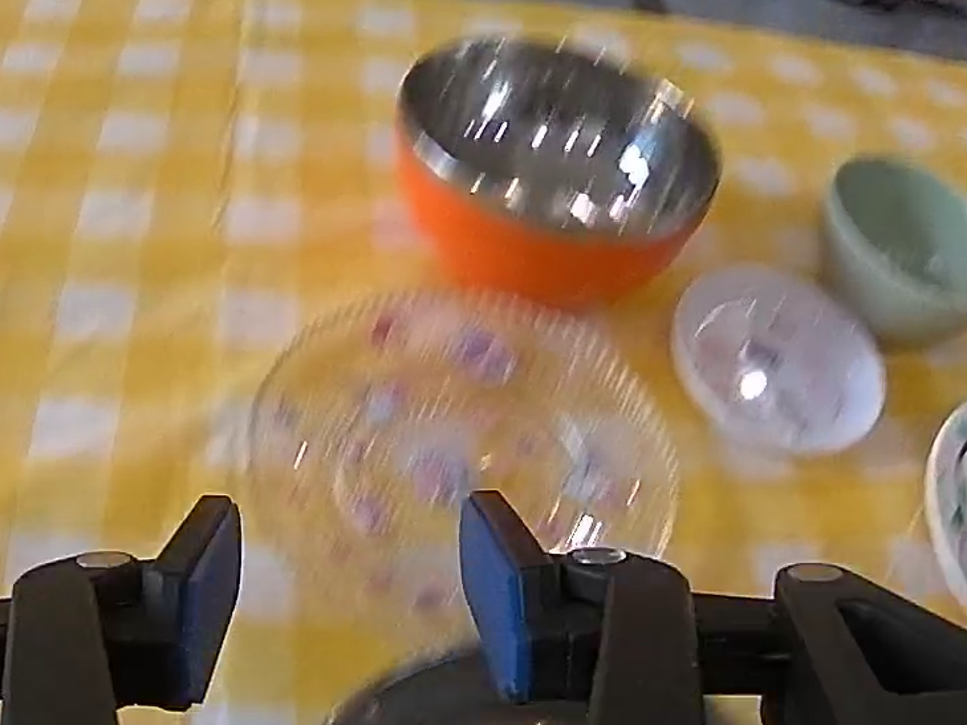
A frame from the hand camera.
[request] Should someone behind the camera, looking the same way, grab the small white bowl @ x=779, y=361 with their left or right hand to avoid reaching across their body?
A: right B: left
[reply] A
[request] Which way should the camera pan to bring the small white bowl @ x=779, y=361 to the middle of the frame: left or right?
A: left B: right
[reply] B
